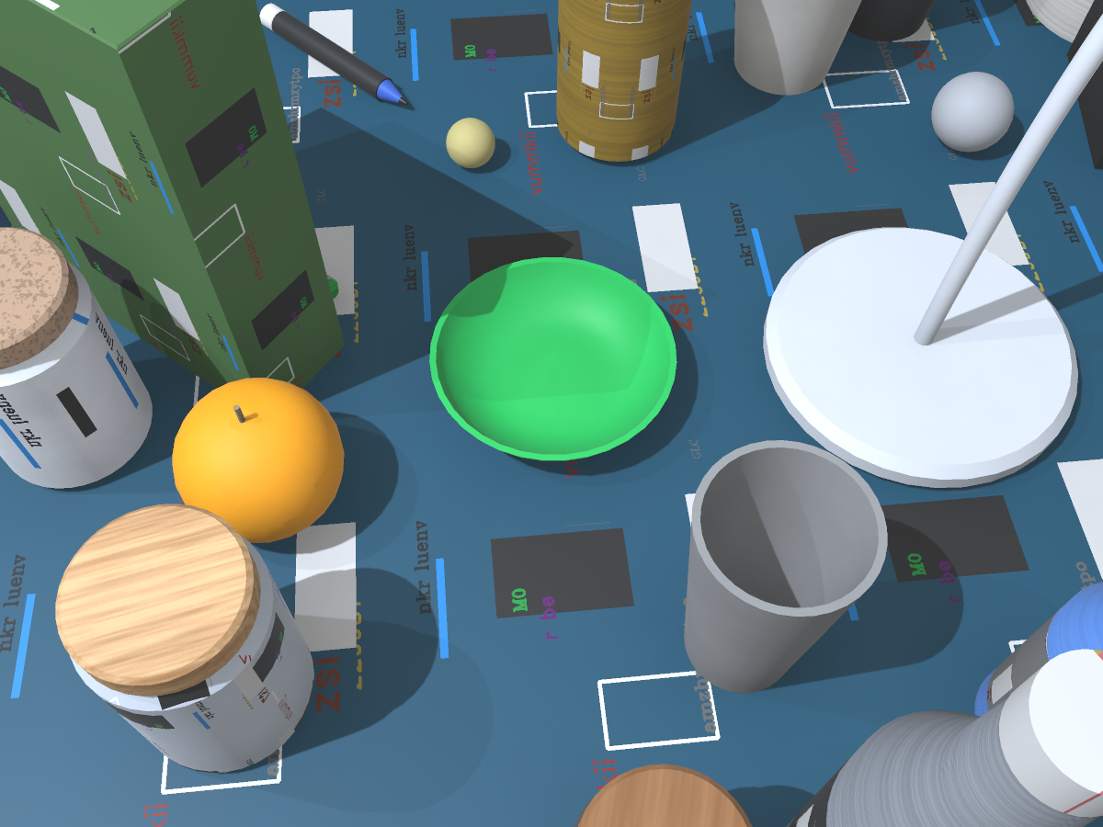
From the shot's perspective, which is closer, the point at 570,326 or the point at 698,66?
the point at 570,326

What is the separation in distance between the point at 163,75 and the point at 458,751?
0.276 m

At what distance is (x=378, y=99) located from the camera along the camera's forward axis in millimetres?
636

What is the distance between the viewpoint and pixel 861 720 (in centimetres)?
45.2

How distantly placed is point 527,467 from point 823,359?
15.0cm

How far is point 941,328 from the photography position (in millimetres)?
535

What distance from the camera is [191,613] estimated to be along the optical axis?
36.0 centimetres

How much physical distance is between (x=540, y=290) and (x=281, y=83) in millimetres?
224

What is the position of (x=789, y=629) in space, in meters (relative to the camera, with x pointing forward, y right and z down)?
(0.371, 0.080, 0.073)

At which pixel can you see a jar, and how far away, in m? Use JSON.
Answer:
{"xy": [186, 637], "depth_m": 0.355}

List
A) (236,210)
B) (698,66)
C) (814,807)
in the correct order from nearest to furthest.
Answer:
(814,807) < (236,210) < (698,66)

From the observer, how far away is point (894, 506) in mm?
504

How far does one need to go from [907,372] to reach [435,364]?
0.733 feet

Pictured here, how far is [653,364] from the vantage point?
20.73 inches

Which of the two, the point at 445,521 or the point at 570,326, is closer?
the point at 445,521

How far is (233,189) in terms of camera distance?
16.36 inches

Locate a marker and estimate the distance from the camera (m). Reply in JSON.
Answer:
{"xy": [330, 54], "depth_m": 0.642}

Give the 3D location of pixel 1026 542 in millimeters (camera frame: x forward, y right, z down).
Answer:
(495, 214, 58)

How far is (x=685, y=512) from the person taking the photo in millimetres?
502
